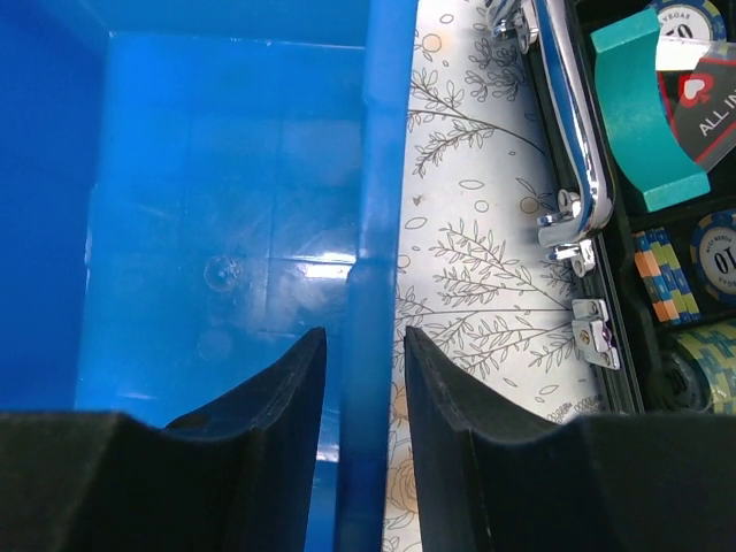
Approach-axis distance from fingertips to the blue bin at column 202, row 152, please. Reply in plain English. Along where the gripper points, the separation between its tips and the blue bin at column 202, row 152 is 10 cm.
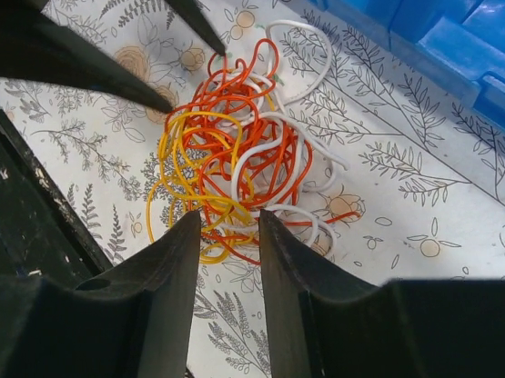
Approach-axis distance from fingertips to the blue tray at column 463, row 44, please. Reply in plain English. Along where the gripper points, the separation between its tips and the blue tray at column 463, row 44 is 4 cm.
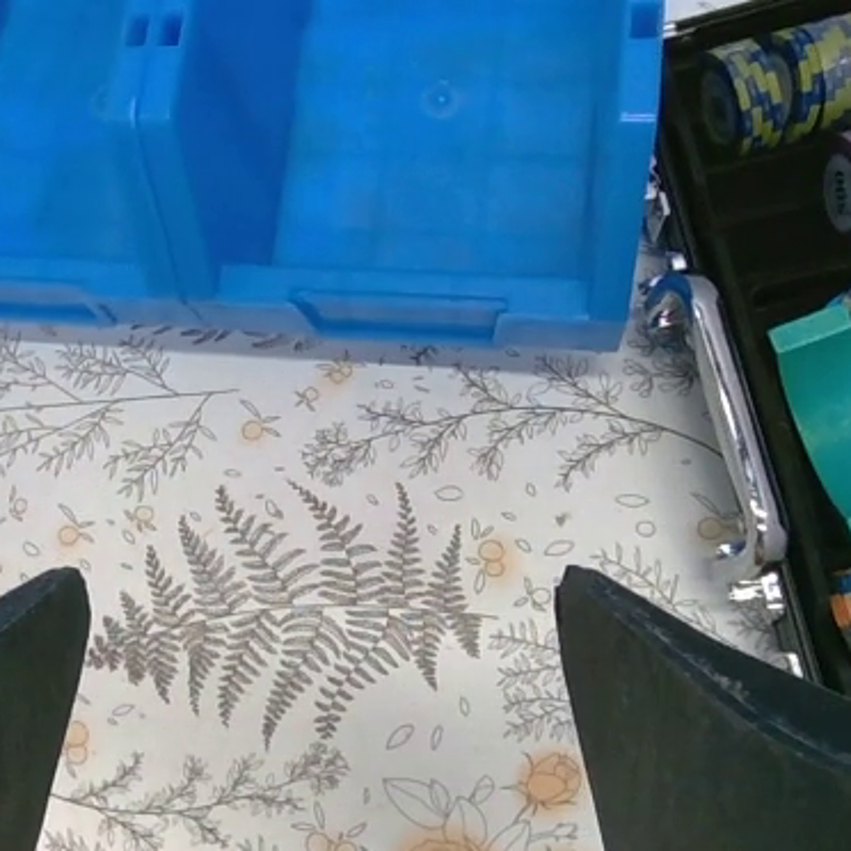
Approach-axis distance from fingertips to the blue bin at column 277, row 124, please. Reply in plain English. Along where the gripper points, the separation between its tips and the blue bin at column 277, row 124 is 27 cm.
